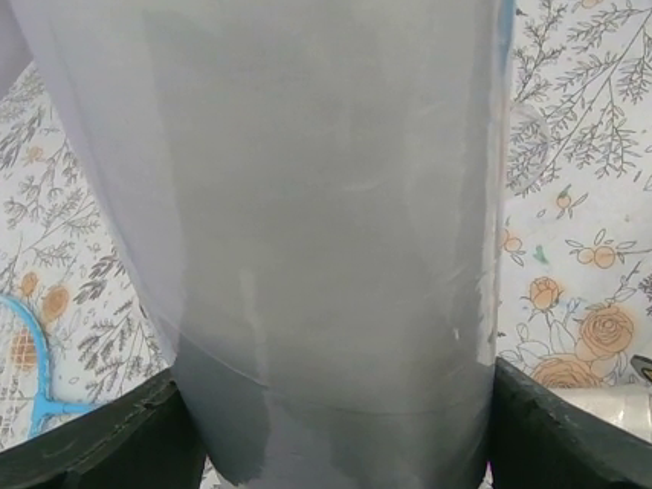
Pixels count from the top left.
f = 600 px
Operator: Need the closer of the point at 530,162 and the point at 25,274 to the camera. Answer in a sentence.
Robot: I'd say the point at 530,162.
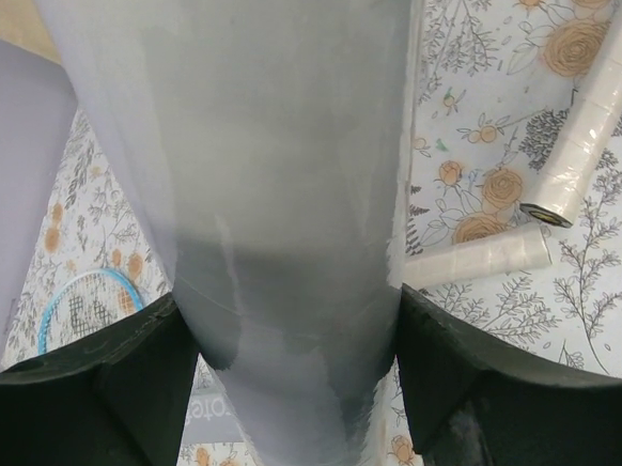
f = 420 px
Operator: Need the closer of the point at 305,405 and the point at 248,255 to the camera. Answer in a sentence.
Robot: I'd say the point at 248,255.
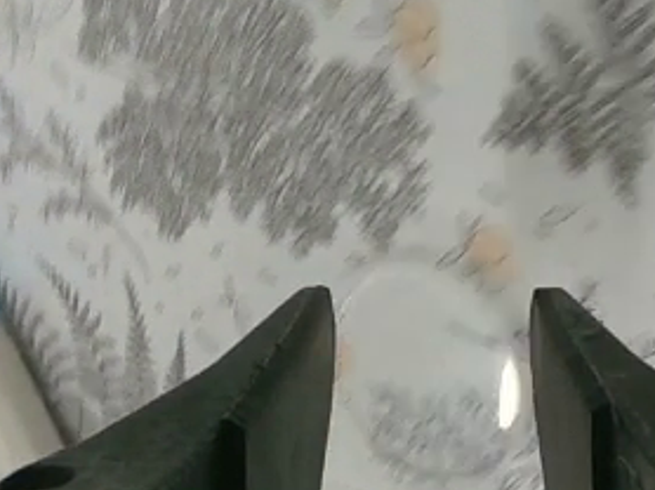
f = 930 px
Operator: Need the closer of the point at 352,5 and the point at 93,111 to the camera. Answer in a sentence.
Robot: I'd say the point at 352,5.
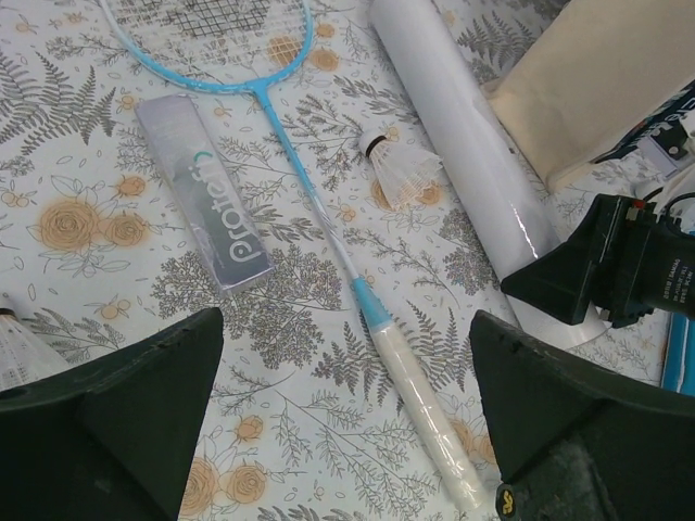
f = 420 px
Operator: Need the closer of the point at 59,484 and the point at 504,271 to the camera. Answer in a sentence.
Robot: I'd say the point at 59,484.
